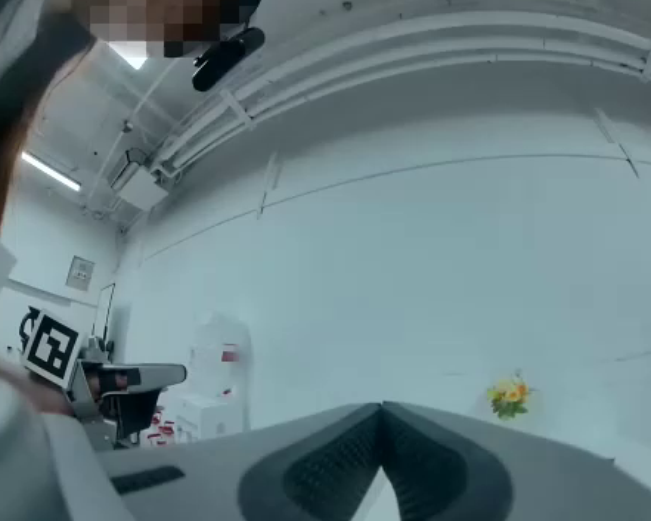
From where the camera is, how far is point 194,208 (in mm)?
2214

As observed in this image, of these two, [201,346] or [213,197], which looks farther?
[213,197]

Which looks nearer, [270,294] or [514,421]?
[514,421]

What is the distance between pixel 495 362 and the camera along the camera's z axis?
1.942ft

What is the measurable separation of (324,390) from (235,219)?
137.1 centimetres

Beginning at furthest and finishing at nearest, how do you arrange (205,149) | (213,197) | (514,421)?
1. (213,197)
2. (205,149)
3. (514,421)

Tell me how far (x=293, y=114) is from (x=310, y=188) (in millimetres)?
1161

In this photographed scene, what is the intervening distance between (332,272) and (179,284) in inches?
58.44

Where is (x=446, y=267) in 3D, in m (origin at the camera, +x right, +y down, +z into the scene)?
(0.490, 0.021, 0.825)

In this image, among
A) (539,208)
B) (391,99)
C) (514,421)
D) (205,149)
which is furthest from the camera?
(205,149)

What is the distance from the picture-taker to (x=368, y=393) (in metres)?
0.786

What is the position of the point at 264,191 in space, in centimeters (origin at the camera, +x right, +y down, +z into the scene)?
(-44.3, -49.9, 164.6)

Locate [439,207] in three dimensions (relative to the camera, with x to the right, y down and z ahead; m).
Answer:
(0.516, -0.263, 0.950)

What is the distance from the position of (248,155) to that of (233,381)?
187.1cm

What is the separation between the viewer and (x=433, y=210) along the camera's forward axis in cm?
96.0

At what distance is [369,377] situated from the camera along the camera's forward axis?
0.809 meters

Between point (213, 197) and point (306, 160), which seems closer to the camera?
point (306, 160)

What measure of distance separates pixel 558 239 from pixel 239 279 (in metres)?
1.702

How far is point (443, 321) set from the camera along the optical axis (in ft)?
2.459

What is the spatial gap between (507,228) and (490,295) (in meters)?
0.323

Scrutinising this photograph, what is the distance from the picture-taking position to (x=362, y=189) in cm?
121.6

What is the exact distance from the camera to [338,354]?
91.3cm

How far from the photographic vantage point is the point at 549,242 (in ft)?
2.078
